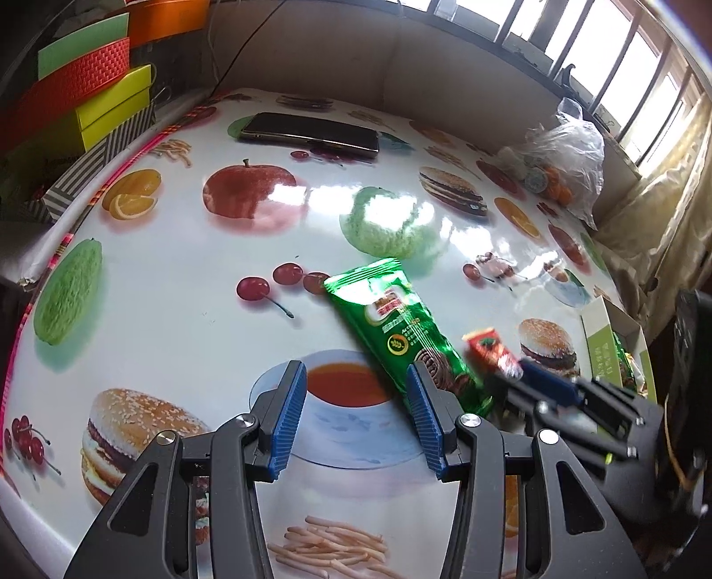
the phone at pixel 311,133 or the plastic bag at pixel 560,165 in front ... The phone
the green snack packet at pixel 400,332 depth value ... 15.6 centimetres
the spot at 378,150/the spot at 391,334 farther from lens ... The spot at 378,150
lens-to-spot at 293,526 distance ... 9.9 centimetres
3D dist the green snack packet at pixel 400,332 to the phone at pixel 311,133 ... 25.3 centimetres
the spot at 174,351 depth from viewpoint ... 12.9 centimetres
3D distance between the plastic bag at pixel 560,165 and the spot at 174,351 ... 57.8 centimetres
Euclidean the spot at 180,356–the spot at 570,364 ... 31.6 centimetres
